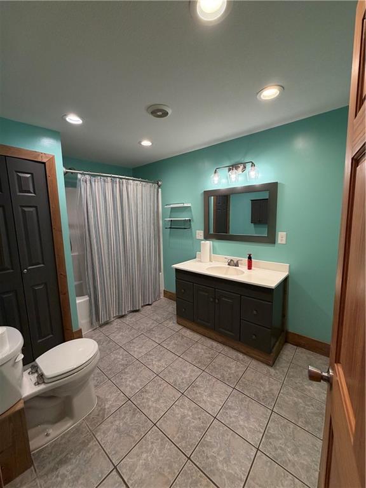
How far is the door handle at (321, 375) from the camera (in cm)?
67.1
